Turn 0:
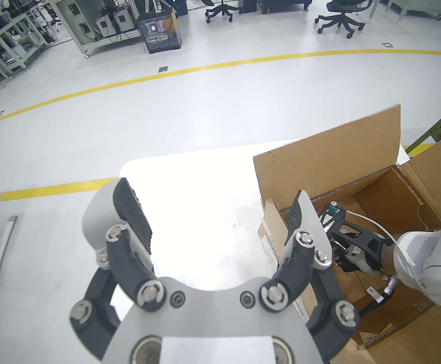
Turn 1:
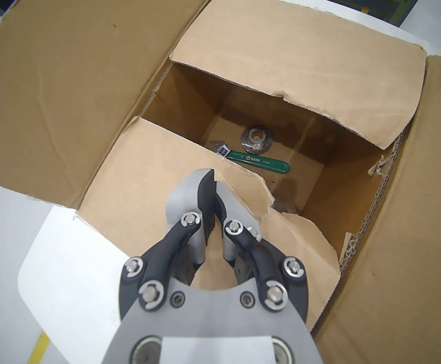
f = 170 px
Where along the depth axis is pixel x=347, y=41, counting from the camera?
~0.14 m.

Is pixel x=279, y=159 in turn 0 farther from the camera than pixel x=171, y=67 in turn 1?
Yes.

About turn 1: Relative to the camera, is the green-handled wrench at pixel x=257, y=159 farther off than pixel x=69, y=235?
No.

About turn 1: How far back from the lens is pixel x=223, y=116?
~0.32 m.

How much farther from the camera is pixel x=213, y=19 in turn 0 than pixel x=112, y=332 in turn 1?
2.31 m.

